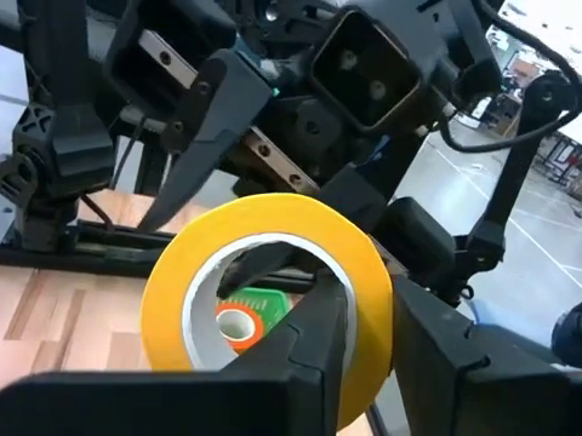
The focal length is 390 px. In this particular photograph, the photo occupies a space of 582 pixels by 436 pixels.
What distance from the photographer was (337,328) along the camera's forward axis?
7.8 centimetres

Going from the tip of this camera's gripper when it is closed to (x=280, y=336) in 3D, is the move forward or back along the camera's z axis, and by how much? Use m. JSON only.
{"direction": "back", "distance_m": 0.038}

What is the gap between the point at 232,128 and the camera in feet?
0.56

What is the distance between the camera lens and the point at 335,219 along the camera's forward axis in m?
0.10

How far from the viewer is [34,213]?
0.44 m

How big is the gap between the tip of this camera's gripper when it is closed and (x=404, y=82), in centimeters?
10.3

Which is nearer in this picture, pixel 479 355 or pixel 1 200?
pixel 479 355

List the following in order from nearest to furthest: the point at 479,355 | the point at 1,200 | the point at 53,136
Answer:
the point at 479,355
the point at 53,136
the point at 1,200

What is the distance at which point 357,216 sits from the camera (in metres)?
0.20

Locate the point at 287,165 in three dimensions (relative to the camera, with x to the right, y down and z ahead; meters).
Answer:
(-0.001, -0.025, 0.190)

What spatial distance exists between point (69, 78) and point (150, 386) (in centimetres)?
42.9

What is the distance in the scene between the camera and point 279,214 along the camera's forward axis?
0.330 ft

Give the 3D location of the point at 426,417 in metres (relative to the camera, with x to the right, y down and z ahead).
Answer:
(0.026, 0.038, 0.072)

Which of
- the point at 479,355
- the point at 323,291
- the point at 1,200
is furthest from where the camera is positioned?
the point at 1,200

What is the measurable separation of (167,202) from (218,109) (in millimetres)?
47

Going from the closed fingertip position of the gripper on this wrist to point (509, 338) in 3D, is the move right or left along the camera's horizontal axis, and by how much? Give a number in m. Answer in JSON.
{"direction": "right", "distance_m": 0.452}

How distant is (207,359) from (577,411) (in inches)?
3.57

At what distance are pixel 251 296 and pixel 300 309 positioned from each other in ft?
1.35

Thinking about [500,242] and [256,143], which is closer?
[256,143]

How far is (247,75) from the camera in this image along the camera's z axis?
17.0cm

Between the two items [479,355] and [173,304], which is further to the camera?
[173,304]

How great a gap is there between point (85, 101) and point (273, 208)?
388 mm

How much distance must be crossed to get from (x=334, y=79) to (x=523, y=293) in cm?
275.2

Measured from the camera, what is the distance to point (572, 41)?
3.92m

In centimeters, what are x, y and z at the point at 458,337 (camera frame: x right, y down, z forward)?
(3.0, 2.1, 6.6)

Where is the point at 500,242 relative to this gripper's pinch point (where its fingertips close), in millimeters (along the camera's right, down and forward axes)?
(326, 21, 511)

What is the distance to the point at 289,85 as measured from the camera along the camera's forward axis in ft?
0.60
